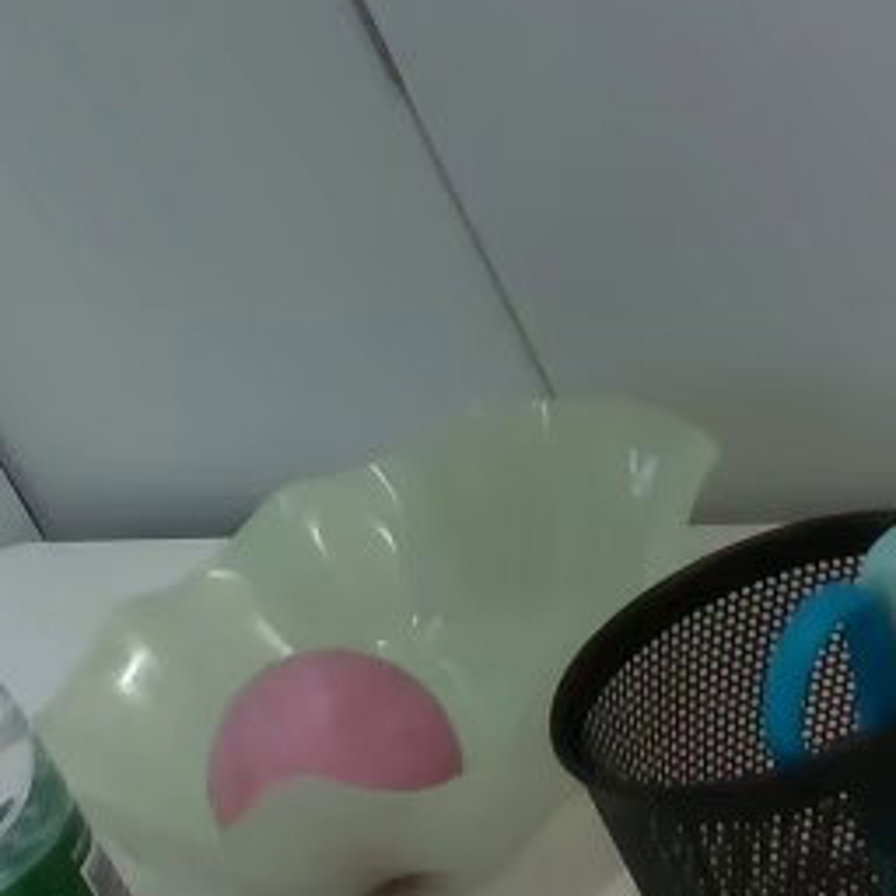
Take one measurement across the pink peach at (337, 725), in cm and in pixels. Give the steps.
Physical size ~ 6.1 cm
Edges: (211, 749), (438, 707)
Size in pixels = sqrt((438 - 211)**2 + (749 - 707)**2) = 231 px
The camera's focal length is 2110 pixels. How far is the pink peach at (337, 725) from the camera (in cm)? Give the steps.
Distance = focal length * physical size / size in pixels = 2110 * 6.1 / 231 = 55.7 cm
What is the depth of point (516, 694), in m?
0.622
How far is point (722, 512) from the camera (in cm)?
67.3
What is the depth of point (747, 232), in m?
0.600
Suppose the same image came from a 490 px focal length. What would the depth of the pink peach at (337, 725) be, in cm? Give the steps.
Distance = focal length * physical size / size in pixels = 490 * 6.1 / 231 = 12.9 cm
